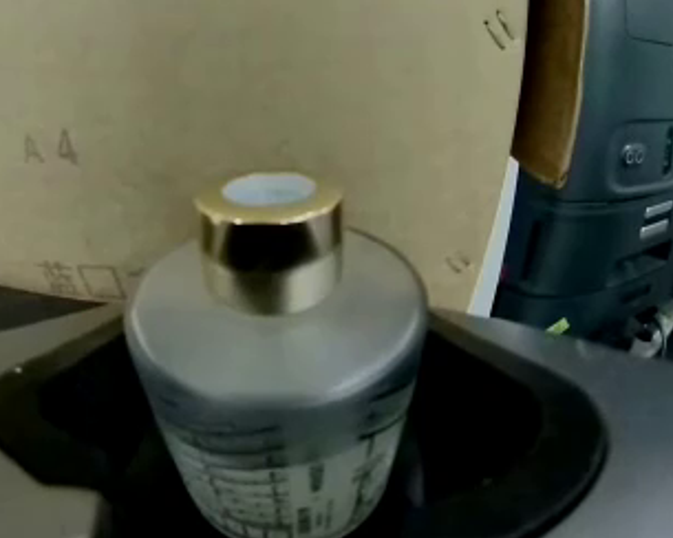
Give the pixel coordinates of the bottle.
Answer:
[272,382]

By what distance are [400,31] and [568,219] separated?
564mm

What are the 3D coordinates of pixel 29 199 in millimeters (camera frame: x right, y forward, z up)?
(-164, 134, 24)

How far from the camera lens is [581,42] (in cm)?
13.1

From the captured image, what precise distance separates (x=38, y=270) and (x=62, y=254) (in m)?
0.03

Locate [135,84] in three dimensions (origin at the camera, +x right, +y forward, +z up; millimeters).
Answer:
(-83, 105, 71)

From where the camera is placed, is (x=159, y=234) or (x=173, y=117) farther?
(x=159, y=234)

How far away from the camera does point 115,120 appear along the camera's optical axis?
11.4 cm

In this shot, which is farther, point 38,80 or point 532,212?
point 532,212

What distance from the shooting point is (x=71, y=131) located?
4.48 inches

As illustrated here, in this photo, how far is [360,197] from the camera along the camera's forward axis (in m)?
0.16

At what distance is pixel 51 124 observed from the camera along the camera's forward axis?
0.11 m

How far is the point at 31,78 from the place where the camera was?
0.307 ft

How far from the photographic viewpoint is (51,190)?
0.434 feet

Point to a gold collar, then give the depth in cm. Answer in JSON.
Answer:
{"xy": [272, 232], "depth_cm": 5.9}

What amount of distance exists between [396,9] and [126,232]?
16.7cm

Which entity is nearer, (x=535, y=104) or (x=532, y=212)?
(x=535, y=104)

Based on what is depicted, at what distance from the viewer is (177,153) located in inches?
5.06

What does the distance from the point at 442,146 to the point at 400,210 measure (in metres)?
0.04
